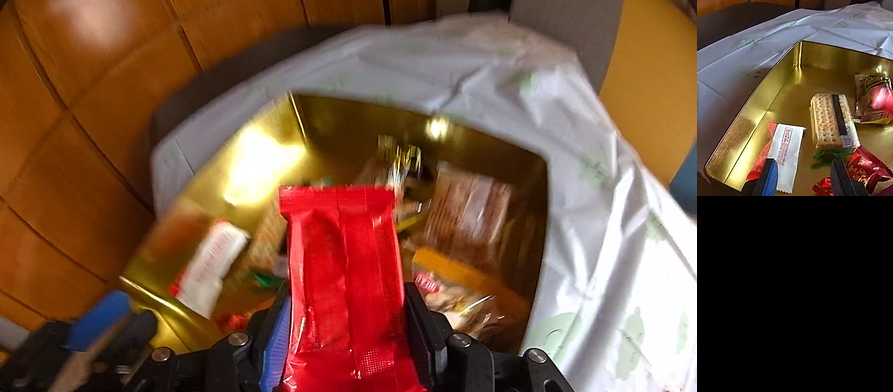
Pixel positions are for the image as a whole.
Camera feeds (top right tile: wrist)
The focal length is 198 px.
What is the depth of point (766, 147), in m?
0.212
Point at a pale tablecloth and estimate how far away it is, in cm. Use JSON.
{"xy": [731, 66], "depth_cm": 34.4}
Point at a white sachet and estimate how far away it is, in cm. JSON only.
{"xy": [787, 154], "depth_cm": 20.3}
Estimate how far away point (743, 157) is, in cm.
21.5
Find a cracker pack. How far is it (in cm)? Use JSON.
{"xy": [833, 123], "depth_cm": 23.6}
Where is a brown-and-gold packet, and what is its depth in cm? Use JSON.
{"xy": [868, 96], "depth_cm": 27.0}
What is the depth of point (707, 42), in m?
0.422
